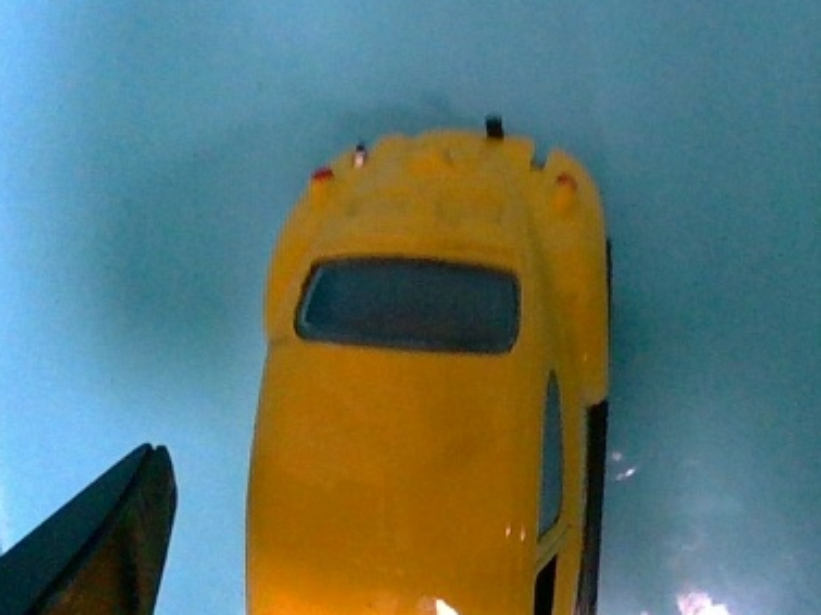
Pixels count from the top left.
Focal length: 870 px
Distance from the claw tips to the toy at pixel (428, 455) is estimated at 13 mm.
